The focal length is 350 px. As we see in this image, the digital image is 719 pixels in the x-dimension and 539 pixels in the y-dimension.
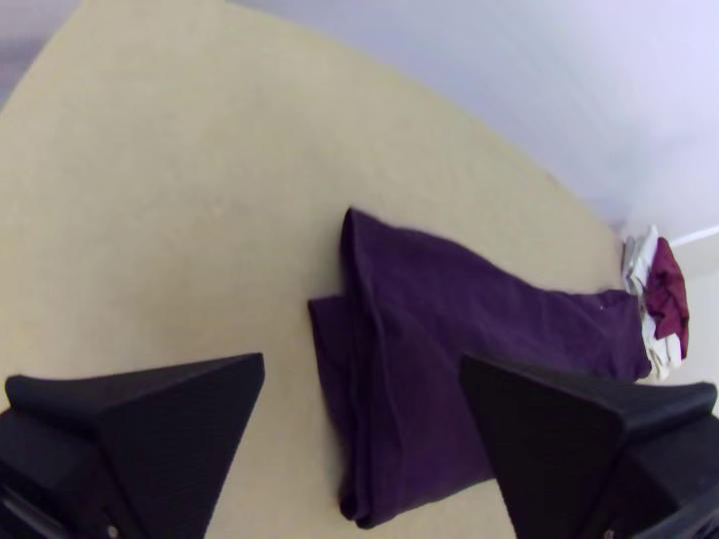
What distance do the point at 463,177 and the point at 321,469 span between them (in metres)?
0.278

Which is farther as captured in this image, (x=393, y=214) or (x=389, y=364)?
(x=393, y=214)

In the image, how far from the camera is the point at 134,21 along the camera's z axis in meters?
0.169

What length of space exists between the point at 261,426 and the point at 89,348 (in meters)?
0.100

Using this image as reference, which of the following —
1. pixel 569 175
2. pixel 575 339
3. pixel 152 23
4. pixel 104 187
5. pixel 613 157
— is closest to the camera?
pixel 104 187

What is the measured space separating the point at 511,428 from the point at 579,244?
488mm

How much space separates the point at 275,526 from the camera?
150mm

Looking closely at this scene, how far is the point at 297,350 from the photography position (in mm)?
188

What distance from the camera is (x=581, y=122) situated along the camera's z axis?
1.415 feet

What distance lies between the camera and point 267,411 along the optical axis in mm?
170

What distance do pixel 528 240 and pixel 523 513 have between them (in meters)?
0.341

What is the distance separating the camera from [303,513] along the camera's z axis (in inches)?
6.33

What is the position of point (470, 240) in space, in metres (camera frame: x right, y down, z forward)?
(0.099, -0.026, 0.294)

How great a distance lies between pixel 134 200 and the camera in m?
0.157

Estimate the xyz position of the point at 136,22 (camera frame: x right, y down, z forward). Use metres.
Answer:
(-0.171, -0.191, 0.170)

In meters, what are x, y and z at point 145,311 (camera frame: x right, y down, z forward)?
(-0.108, 0.021, 0.149)

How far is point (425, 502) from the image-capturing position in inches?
7.37

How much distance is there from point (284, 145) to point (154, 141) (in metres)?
0.086

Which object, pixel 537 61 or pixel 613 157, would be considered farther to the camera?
pixel 613 157

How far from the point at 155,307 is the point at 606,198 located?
0.849 m

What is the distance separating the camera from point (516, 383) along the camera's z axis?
7.5cm

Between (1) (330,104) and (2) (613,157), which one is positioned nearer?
(1) (330,104)

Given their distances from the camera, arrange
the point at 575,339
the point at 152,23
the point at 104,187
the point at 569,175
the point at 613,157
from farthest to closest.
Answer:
the point at 569,175 → the point at 613,157 → the point at 575,339 → the point at 152,23 → the point at 104,187
